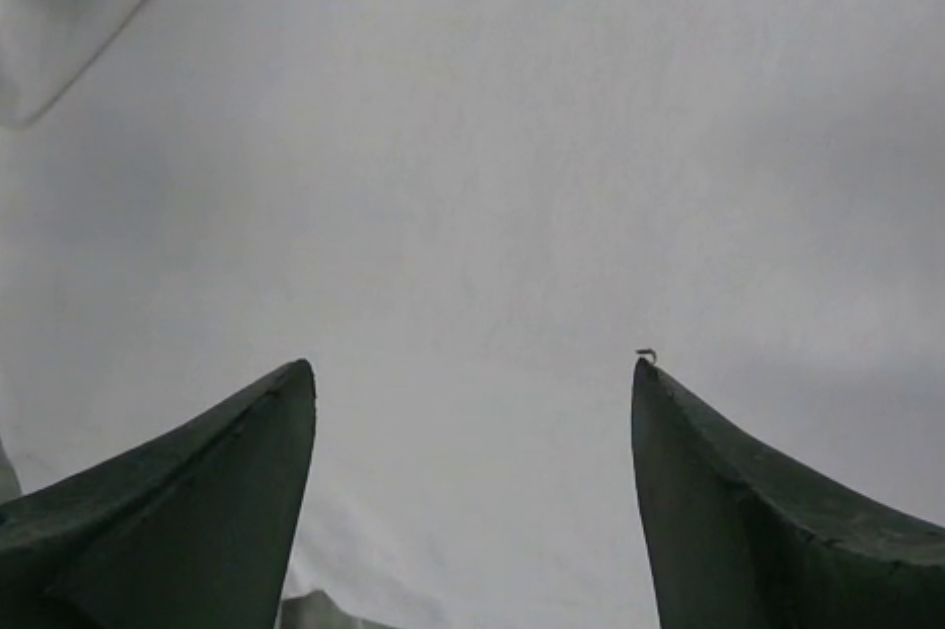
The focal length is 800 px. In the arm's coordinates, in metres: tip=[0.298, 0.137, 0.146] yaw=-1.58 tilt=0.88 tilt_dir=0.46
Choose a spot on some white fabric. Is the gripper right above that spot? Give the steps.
White fabric: pixel (478, 114)
Spot straight below the gripper: (681, 295)
Offset right in the image ≈ -0.077 m
Offset up in the image ≈ 0.062 m
Image right, in the arm's axes = (cos(yaw), sin(yaw)) = (cos(-1.58), sin(-1.58)) = (-0.009, -1.000)
Image up, in the arm's axes = (-sin(yaw), cos(yaw)) = (1.000, -0.009)
Move = offset right × image right + offset up × image up = -0.077 × (-0.009, -1.000) + 0.062 × (1.000, -0.009) = (0.063, 0.076) m
Target = tip + move = (0.298, 0.137) + (0.063, 0.076) = (0.361, 0.213) m
Distance to move = √(0.063² + 0.076²) = 0.099 m
Lined up (within 0.02 m)? 0.099 ≥ 0.02, so no
